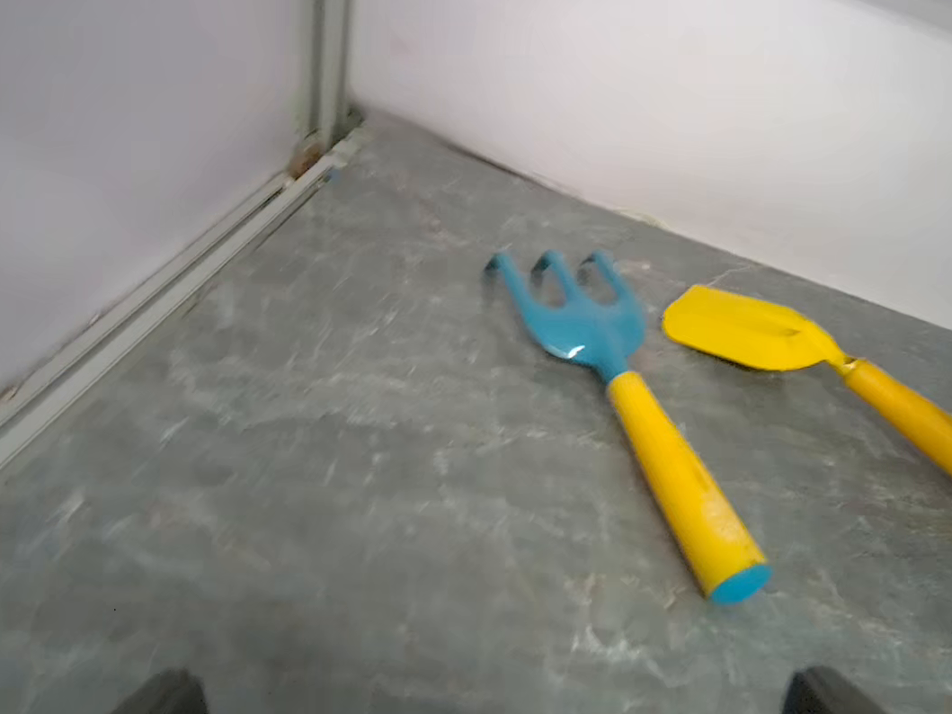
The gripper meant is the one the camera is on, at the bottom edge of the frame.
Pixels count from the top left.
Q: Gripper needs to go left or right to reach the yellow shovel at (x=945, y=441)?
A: To center on the yellow shovel at (x=945, y=441), the arm must translate right.
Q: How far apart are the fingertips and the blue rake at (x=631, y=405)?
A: From the end effector fingertips to the blue rake at (x=631, y=405) it is 0.200 metres.
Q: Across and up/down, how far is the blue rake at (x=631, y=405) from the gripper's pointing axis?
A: Aligning the claw with the blue rake at (x=631, y=405) in the end effector's frame takes 0.069 metres right and 0.058 metres down.
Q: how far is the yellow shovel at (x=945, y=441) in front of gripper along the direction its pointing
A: Along the gripper's pointing direction, the yellow shovel at (x=945, y=441) lies ahead of the fingertips by 0.194 metres.
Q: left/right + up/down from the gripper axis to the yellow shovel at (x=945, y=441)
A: Aligning the claw with the yellow shovel at (x=945, y=441) in the gripper's own frame takes 0.234 metres right and 0.087 metres down.
